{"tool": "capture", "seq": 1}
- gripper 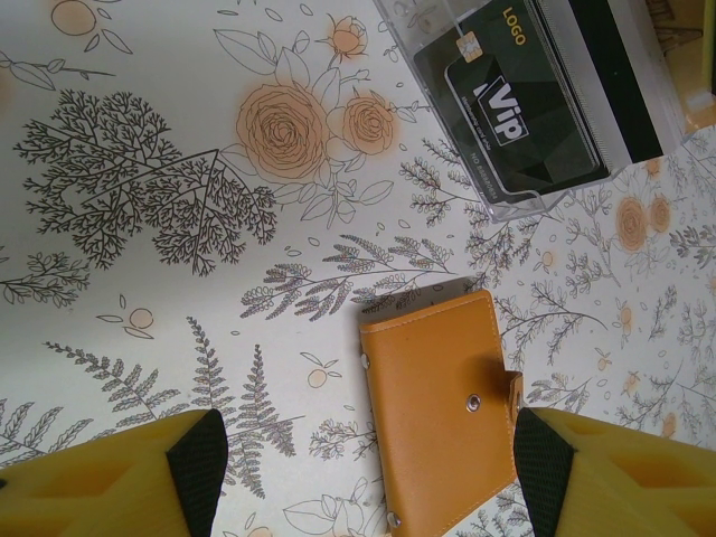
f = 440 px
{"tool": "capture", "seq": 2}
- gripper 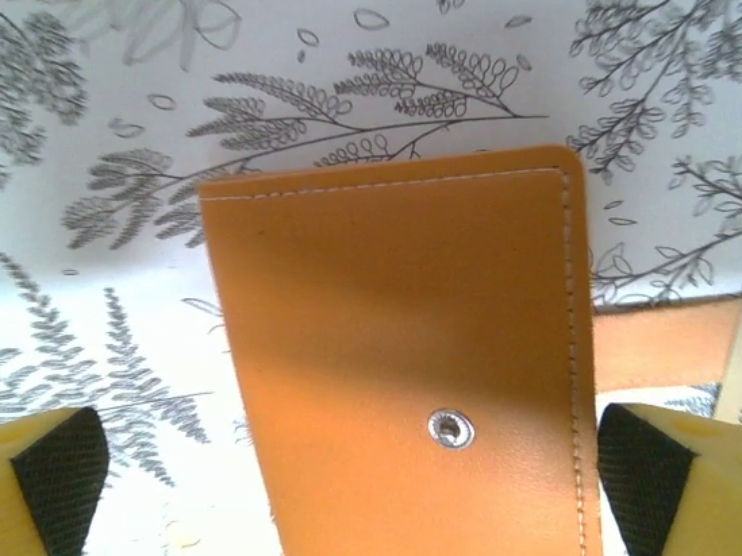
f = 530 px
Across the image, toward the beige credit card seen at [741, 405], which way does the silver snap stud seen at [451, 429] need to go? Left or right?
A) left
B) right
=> B) right
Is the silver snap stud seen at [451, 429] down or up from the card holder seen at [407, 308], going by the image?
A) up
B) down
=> B) down
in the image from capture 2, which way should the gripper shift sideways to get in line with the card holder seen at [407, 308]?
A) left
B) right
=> B) right
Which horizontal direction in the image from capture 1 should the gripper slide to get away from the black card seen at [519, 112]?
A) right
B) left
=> B) left
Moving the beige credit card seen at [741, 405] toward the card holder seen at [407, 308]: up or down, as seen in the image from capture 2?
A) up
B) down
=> A) up
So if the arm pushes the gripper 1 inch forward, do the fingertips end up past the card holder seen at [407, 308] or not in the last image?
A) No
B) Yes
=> B) Yes
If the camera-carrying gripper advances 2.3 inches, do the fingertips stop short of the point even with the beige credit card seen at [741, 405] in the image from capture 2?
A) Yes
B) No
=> B) No
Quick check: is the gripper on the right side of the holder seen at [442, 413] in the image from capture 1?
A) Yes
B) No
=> B) No
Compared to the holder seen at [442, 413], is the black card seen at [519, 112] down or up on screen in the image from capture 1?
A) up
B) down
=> A) up
